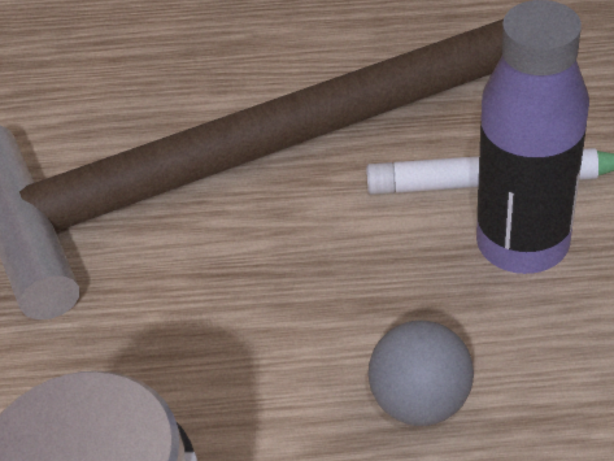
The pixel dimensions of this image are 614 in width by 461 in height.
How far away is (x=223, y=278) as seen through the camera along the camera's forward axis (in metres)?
0.538

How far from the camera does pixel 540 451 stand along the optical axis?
462mm

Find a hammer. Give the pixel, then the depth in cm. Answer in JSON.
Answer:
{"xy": [187, 159], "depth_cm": 56.3}

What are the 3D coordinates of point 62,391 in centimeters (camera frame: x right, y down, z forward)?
(-7.5, 5.0, 36.4)

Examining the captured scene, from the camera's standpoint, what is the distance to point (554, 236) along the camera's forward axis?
0.510 meters

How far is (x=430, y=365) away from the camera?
44.6 cm

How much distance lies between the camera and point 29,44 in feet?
2.183

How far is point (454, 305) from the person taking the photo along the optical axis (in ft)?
1.692

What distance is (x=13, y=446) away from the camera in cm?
35.2

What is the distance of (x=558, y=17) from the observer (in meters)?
0.450
